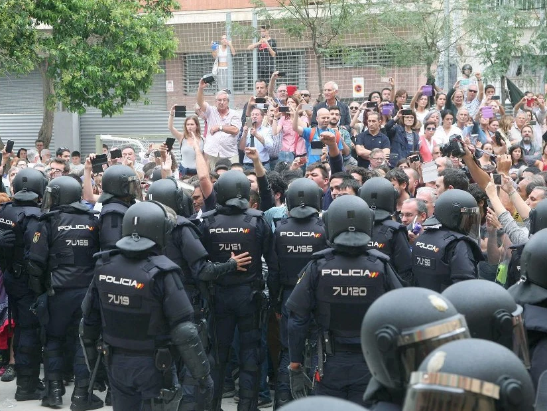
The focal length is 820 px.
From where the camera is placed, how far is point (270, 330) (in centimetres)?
794

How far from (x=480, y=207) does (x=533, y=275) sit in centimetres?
369

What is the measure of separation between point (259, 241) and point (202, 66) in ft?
36.9

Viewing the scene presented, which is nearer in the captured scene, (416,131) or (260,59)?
(416,131)

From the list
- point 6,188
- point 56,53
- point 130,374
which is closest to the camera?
point 130,374

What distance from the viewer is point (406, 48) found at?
16.2 metres

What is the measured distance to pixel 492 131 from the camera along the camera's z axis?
12.7 m

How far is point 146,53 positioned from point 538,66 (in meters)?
9.07

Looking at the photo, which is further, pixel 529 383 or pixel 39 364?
pixel 39 364

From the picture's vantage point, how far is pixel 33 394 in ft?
25.5

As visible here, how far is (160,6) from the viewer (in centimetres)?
1989

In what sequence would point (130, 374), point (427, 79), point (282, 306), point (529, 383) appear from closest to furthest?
1. point (529, 383)
2. point (130, 374)
3. point (282, 306)
4. point (427, 79)

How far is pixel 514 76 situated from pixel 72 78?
1013 cm

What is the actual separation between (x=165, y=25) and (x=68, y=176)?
1284cm

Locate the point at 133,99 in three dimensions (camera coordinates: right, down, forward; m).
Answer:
(-3.27, -2.48, 19.01)

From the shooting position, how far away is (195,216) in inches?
298

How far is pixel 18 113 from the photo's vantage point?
22.7 metres

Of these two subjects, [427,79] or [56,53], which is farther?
[56,53]

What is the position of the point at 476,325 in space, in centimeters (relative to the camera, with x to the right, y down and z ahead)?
(75, 44, 303)

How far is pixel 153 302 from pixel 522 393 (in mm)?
3507

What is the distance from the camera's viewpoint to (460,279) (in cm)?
592

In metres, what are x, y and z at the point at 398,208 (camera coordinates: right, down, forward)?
(1.27, 0.03, 8.34)

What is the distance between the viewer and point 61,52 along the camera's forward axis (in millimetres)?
18033
